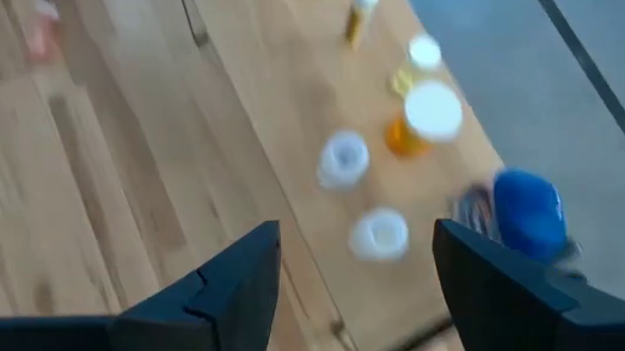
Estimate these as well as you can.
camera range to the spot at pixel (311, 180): 32.8 centimetres
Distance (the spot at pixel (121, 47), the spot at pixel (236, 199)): 24.4 centimetres
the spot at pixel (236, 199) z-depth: 46.3 centimetres
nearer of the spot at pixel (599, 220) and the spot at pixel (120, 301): the spot at pixel (120, 301)
